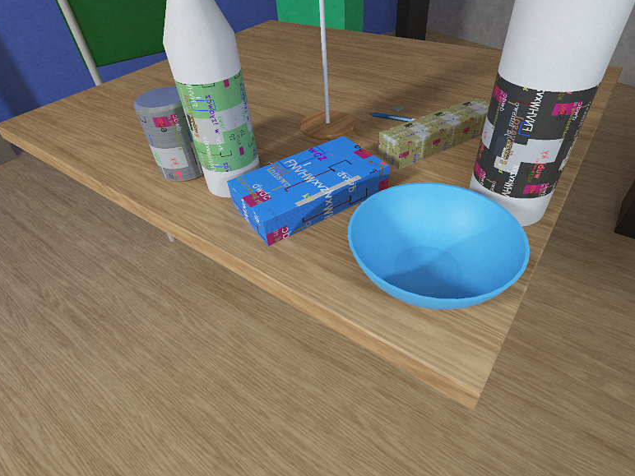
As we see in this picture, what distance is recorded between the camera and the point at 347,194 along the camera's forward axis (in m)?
0.463

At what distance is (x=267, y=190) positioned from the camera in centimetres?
45.4

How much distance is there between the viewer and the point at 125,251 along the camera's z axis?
5.006ft

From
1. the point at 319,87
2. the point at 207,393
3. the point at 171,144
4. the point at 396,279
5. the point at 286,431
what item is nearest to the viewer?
the point at 396,279

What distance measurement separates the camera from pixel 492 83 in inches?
28.71

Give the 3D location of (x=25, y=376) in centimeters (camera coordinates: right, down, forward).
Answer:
(-86.5, 41.2, 114.7)

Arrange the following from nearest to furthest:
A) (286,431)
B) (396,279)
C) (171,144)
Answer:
(396,279)
(171,144)
(286,431)

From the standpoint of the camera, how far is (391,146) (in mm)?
529

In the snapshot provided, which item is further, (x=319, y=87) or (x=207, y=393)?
(x=207, y=393)

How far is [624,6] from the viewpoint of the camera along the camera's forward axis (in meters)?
0.290

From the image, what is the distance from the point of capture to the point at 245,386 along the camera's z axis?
1079 mm

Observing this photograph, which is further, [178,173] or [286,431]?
[286,431]

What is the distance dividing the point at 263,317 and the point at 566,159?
1.018 metres

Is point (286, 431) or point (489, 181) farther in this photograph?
point (286, 431)

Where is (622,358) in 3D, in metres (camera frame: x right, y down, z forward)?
(0.848, 0.336, 1.066)

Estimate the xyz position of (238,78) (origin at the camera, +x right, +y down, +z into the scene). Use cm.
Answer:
(-8.8, -17.9, 43.3)

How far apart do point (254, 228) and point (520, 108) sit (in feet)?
0.987

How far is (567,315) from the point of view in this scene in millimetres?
1180

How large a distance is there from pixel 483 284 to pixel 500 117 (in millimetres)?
165

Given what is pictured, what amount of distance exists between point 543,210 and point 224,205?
1.248ft

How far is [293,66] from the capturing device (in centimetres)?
86.7

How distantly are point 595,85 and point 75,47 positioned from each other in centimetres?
278.6
